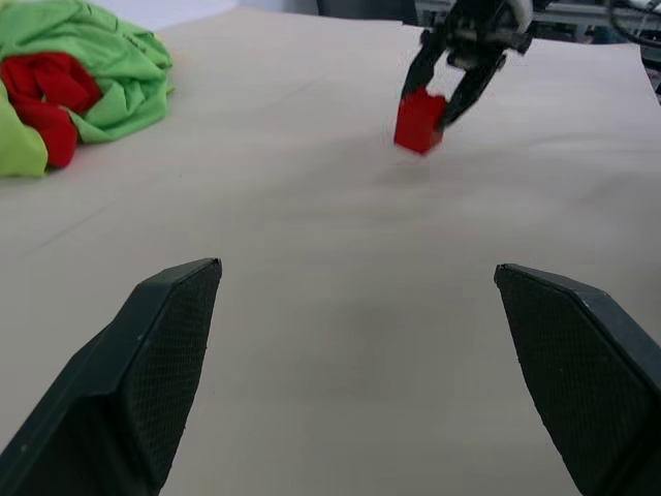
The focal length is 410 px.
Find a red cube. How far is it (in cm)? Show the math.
Position in the image: (420, 120)
Edge pixels: (415, 152), (425, 88)
Size in the image = sqrt((425 - 415)^2 + (152 - 88)^2) = 65 px
Real size ≈ 5.2 cm
Distance = focal length * real size / size in the image = 410 * 5.2 / 65 = 32.8 cm
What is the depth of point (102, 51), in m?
0.374
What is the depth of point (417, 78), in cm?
33.2
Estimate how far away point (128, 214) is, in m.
0.289
